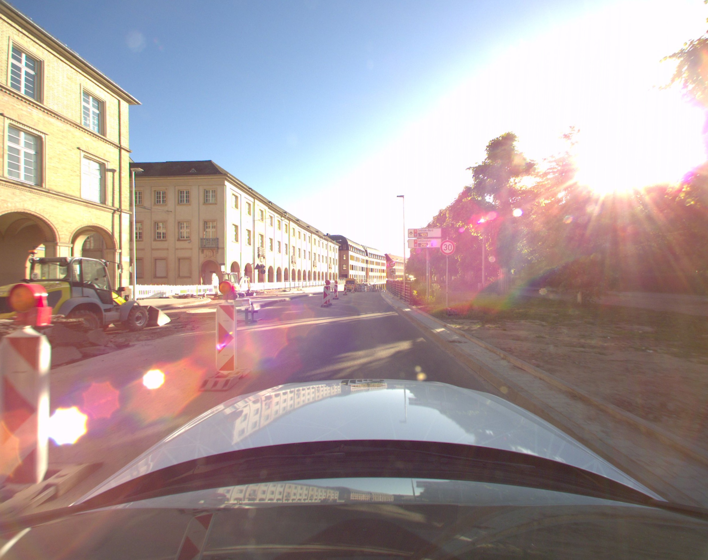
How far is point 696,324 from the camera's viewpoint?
683cm

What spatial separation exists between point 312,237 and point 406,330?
59363 millimetres

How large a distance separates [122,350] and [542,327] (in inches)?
411

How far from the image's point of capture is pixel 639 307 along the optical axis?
1121 centimetres

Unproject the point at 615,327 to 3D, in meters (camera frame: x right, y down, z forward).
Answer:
(7.14, 1.33, 7.37)

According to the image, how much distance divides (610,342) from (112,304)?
13.4 metres

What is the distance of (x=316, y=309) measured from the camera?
13616 mm

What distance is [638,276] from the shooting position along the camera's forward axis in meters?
28.2

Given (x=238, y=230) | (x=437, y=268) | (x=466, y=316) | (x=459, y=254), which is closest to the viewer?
(x=466, y=316)

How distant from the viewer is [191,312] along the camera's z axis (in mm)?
11115

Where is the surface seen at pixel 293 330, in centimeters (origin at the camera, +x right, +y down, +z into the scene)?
(-197, 156, 797)

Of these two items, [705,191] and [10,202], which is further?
[10,202]

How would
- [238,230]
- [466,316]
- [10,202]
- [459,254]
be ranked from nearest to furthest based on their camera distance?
[466,316]
[10,202]
[459,254]
[238,230]

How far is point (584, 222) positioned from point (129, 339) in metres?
17.0

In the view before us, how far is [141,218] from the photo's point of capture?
30307mm

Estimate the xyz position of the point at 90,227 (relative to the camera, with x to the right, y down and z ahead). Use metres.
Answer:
(-16.21, -3.03, 16.00)

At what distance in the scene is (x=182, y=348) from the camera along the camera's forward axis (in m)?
5.96

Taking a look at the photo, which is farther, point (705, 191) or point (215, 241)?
point (215, 241)

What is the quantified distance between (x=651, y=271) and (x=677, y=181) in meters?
33.5

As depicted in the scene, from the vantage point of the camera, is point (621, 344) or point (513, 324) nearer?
point (621, 344)

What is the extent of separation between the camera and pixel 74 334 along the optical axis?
217 inches

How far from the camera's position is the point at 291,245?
51977 millimetres

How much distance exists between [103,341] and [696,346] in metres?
12.5
